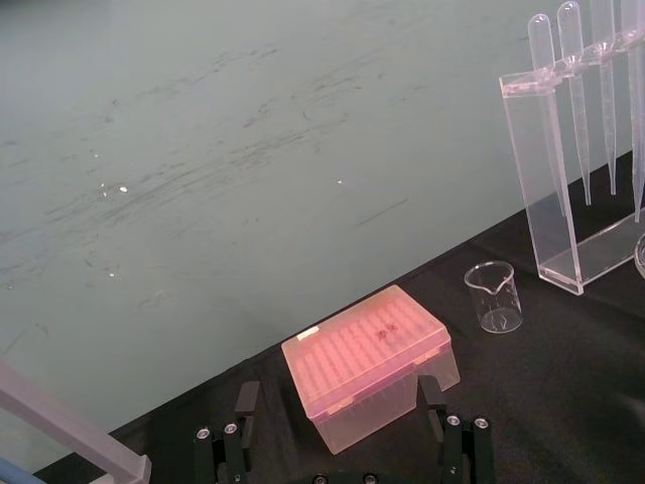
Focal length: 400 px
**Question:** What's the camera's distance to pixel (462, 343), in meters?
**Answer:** 0.342 m

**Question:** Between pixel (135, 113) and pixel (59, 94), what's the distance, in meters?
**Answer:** 0.093 m

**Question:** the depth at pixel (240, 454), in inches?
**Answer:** 5.5 in

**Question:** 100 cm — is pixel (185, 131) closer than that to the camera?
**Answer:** yes

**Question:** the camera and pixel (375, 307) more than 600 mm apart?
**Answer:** no

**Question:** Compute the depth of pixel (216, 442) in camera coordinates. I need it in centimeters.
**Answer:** 14.7 cm

